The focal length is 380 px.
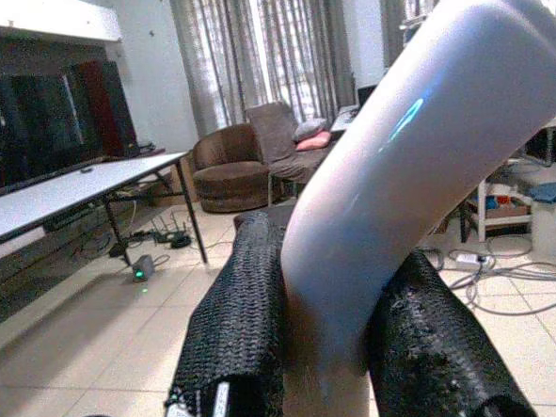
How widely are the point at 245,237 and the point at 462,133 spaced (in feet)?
0.150

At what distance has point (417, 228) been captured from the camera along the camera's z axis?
0.065 m

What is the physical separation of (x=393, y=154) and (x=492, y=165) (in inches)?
0.72

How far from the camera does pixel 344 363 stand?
0.243 ft

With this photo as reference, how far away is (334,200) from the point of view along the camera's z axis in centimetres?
6.5

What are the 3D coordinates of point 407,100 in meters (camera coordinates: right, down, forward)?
(0.021, -0.017, 0.061)

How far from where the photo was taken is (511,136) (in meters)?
0.062

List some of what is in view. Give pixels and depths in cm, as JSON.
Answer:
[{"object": "dustpan grip", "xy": [388, 189], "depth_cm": 6.2}]

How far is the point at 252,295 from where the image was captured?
6.3 cm

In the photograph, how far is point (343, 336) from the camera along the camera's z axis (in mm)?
71

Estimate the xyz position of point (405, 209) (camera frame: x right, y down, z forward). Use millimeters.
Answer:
(21, 0, 63)

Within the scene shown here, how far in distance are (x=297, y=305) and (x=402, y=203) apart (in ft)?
0.087

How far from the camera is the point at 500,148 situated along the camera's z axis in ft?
0.205

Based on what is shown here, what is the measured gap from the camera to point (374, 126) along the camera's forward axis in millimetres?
63
